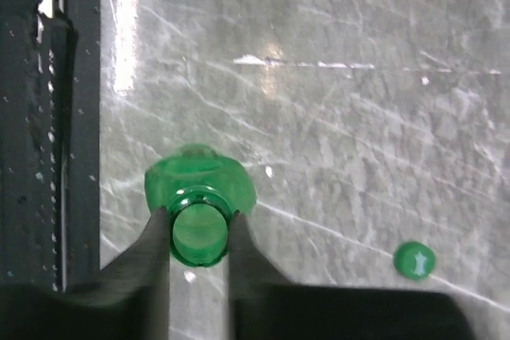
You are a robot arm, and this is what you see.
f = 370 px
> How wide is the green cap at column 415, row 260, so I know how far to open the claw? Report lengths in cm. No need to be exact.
3 cm
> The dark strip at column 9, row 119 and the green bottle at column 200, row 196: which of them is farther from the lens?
The dark strip
